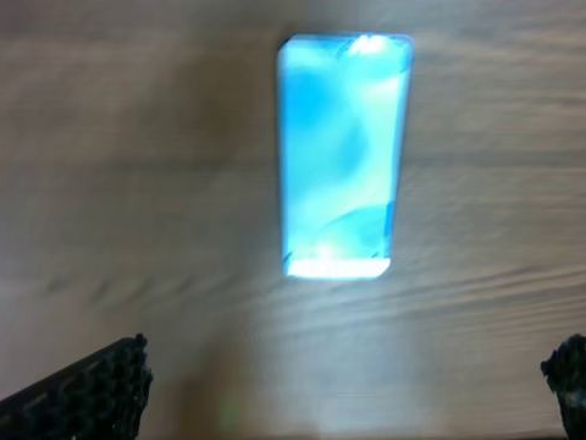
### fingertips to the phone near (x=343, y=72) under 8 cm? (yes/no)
No.

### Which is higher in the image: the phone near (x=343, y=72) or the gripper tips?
The phone near (x=343, y=72).

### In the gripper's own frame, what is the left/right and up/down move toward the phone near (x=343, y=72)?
0.4 cm to the right / 4.8 cm up.

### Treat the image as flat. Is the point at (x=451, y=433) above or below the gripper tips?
Below.

